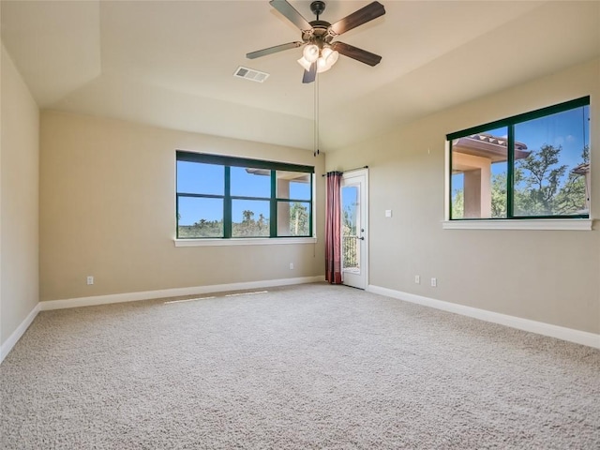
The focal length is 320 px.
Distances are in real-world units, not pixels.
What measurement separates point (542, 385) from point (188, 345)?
291 cm

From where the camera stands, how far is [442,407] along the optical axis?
200 cm

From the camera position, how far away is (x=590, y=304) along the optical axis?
3.01 meters

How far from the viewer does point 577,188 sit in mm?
3170

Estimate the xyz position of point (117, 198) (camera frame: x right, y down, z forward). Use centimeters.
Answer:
(-270, -40, 467)

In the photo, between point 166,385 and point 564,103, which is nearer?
point 166,385

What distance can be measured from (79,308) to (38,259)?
2.73 ft

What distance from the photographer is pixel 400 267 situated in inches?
194

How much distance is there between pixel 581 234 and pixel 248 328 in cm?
350

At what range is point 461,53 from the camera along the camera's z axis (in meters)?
3.30

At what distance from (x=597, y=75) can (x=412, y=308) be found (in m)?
3.15

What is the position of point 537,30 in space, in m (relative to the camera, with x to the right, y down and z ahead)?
(2.13, -1.75, 2.83)

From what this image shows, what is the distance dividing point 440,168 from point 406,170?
0.58 meters

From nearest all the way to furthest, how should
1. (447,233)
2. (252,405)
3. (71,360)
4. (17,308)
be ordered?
(252,405) → (71,360) → (17,308) → (447,233)

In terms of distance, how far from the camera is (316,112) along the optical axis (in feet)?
17.0

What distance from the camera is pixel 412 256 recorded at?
4750 millimetres

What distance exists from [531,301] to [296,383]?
9.19 feet

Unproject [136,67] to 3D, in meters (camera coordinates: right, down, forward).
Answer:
(-1.88, -1.81, 3.63)

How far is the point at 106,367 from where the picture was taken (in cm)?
254

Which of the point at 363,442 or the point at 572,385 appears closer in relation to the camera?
the point at 363,442

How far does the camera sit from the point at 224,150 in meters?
5.51

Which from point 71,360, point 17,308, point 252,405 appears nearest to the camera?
point 252,405
